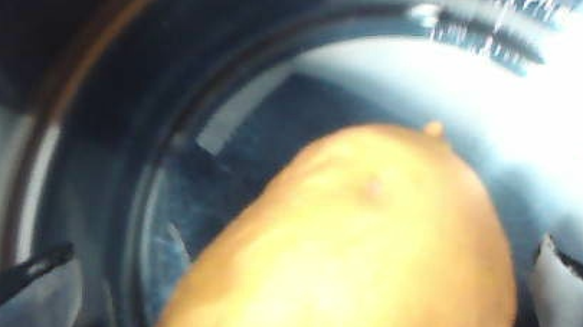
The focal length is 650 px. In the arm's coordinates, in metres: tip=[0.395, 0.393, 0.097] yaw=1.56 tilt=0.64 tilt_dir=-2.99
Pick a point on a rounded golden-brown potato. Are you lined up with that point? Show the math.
Rounded golden-brown potato: at (349, 308)
Going straight down, the gripper lands at: (307, 260)
Gap right in the image: about 0.010 m
Gap up in the image: about -0.010 m
Image right, in the arm's axes = (cos(yaw), sin(yaw)) = (cos(1.56), sin(1.56)) = (0.011, 1.000)
Image up, in the arm's axes = (-sin(yaw), cos(yaw)) = (-1.000, 0.011)
Move = gap right * image right + gap up * image up = 0.010 * (0.011, 1.000) + (-0.010) * (-1.000, 0.011) = (0.010, 0.010) m
Goal = tip + move = (0.395, 0.393) + (0.010, 0.010) = (0.405, 0.403) m
Distance to move = sqrt(0.010^2 + 0.010^2) = 0.014 m
Lined up (within 0.02 m)? 0.014 < 0.02, so yes
